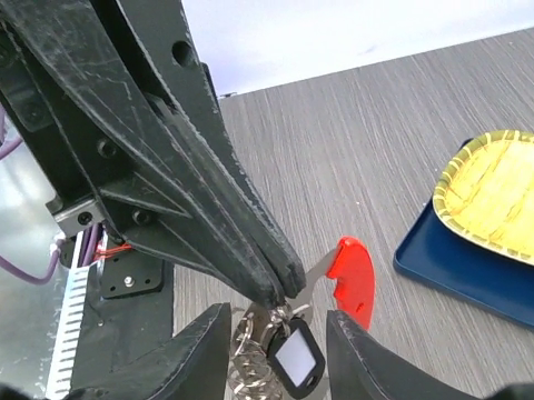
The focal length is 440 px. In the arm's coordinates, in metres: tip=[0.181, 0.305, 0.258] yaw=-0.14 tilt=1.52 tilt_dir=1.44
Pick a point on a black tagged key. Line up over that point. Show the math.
Black tagged key: pixel (296, 358)
Spot straight below the gripper: (276, 318)
Error right in the image ≈ 0.005 m
Error up in the image ≈ -0.009 m
Image right, in the arm's axes = (cos(yaw), sin(yaw)) = (cos(-0.14), sin(-0.14)) = (0.990, -0.140)
Image up, in the arm's axes = (-sin(yaw), cos(yaw)) = (0.140, 0.990)
Move = error right · image right + error up · image up = 0.005 · (0.990, -0.140) + (-0.009) · (0.140, 0.990) = (0.004, -0.010) m
Target = tip + move = (0.181, 0.305) + (0.004, -0.010) = (0.185, 0.295) m
Distance to move = √(0.004² + (-0.010)²) = 0.011 m
Lined up before the move (within 0.02 m)? 0.011 < 0.02, so yes
